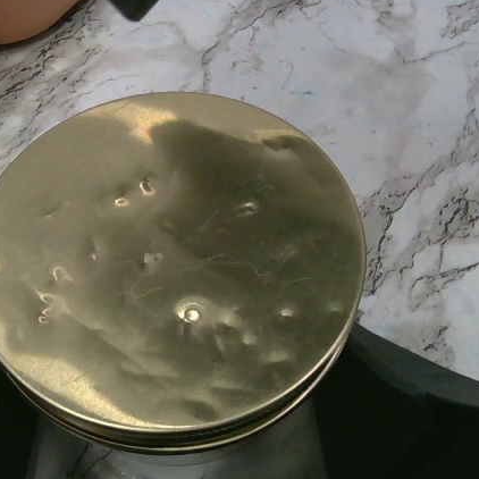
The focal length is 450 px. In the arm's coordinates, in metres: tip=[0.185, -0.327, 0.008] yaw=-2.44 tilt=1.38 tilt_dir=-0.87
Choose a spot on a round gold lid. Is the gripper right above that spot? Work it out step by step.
Round gold lid: pixel (167, 254)
Going straight down, the gripper lands at: (177, 305)
Error right in the image ≈ 0.000 m
Error up in the image ≈ -0.013 m, ignoring height (the point only appears above the landing spot because of the viewpoint)
Image right, in the arm's axes = (cos(yaw), sin(yaw)) = (cos(-2.44), sin(-2.44)) = (-0.764, -0.645)
Image up, in the arm's axes = (-sin(yaw), cos(yaw)) = (0.645, -0.764)
Move = error right * image right + error up * image up = 0.000 * (-0.764, -0.645) + (-0.013) * (0.645, -0.764) = (-0.008, 0.010) m
New position = tip + move = (0.185, -0.327) + (-0.008, 0.010) = (0.177, -0.317) m
Distance to move = sqrt((-0.008)^2 + 0.010^2) = 0.013 m
Lined up (within 0.02 m)? 0.013 < 0.02, so yes
